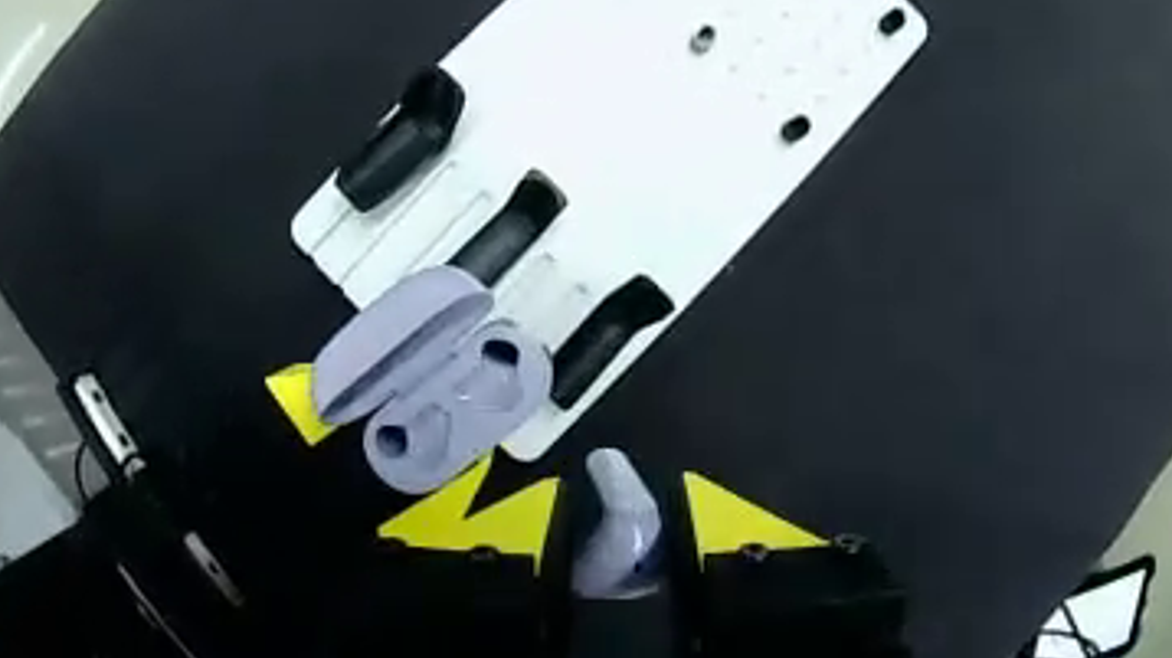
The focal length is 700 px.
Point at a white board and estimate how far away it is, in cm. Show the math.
Position in the image: (594, 93)
Opposite edges: (492, 15), (736, 253)
Span in the image = √((736 − 492)² + (253 − 15)²) = 341 px
Actual span ≈ 15.7 cm
Depth = focal length × actual span / span in the image = 700 × 15.7 / 341 = 32.2 cm
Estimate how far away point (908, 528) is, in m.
0.327
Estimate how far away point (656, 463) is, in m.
0.313
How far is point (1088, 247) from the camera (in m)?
0.345
